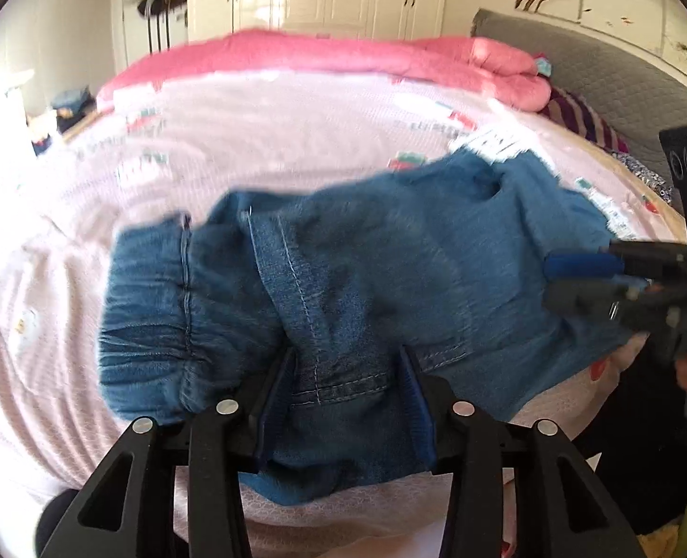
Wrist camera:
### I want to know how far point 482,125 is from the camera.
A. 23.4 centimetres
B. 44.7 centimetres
B.

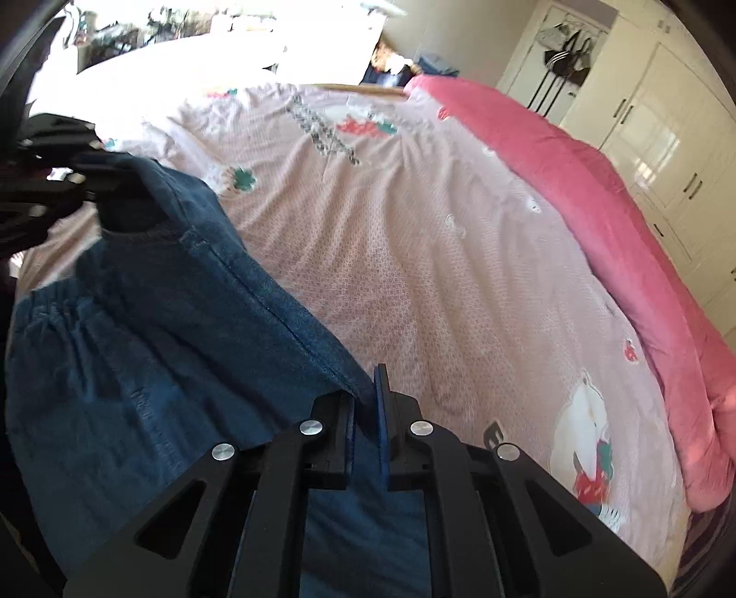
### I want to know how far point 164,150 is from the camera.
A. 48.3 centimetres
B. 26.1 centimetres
B.

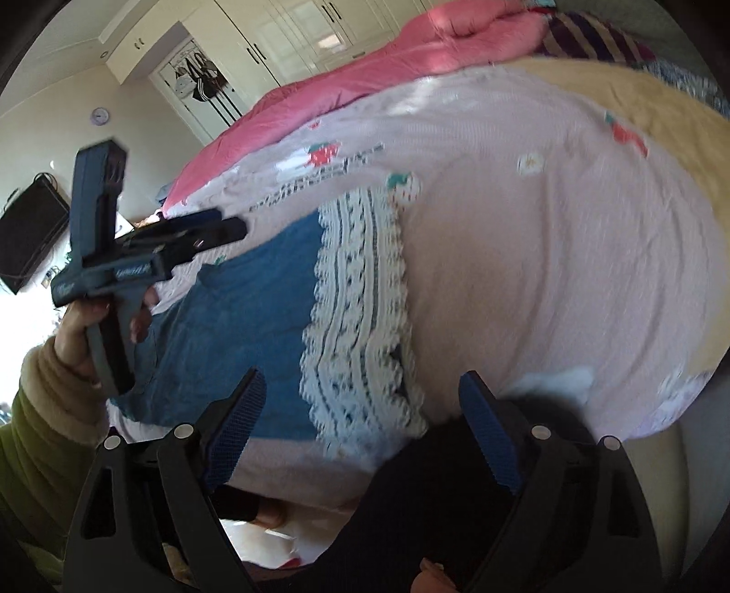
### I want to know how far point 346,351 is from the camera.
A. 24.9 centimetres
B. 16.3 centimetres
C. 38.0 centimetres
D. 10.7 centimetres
B.

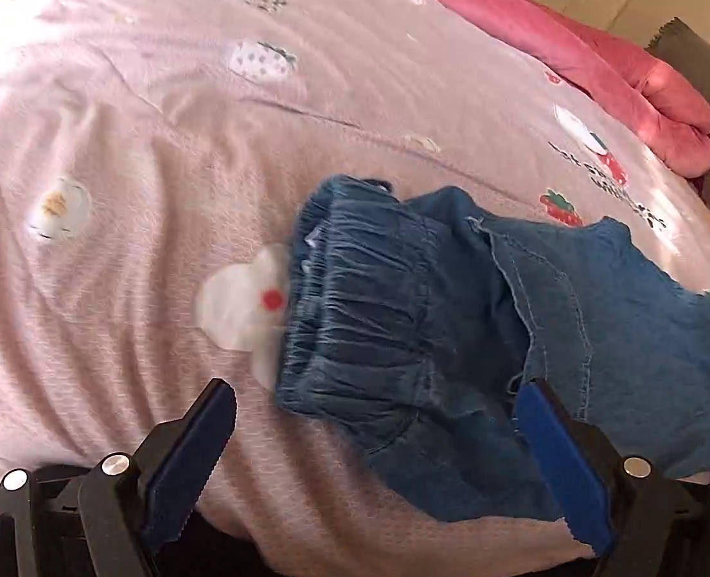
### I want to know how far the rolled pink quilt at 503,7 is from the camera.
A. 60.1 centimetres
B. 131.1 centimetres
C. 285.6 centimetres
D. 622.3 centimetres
A.

